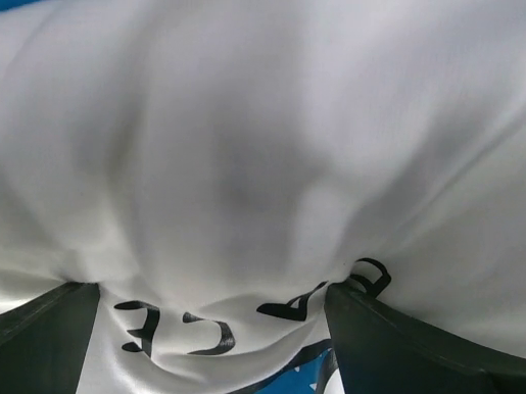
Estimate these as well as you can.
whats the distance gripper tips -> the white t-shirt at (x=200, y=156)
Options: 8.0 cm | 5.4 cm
5.4 cm
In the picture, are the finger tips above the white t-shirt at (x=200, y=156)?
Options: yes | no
no
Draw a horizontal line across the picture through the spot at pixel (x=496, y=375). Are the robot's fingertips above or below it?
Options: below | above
above
